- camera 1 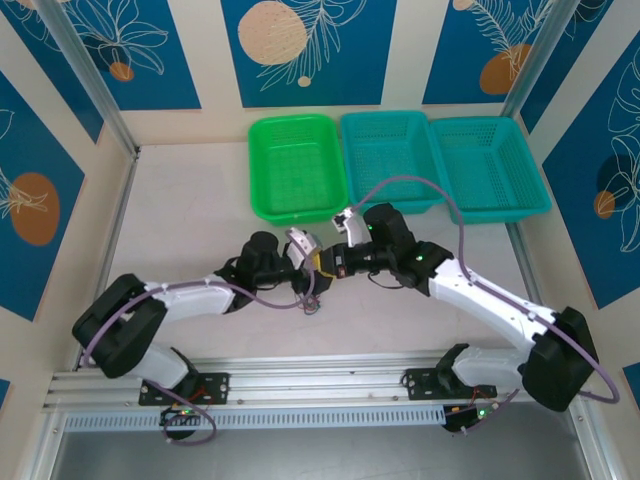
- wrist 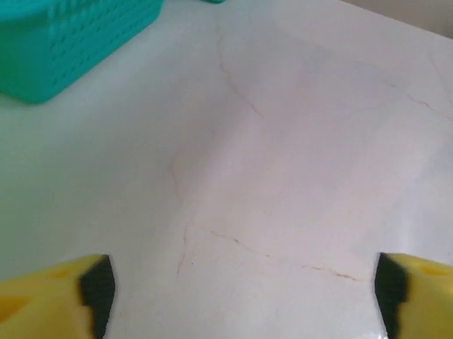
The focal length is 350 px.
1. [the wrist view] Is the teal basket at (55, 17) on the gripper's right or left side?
left
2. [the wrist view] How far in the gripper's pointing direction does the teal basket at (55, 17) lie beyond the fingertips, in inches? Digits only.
6.8
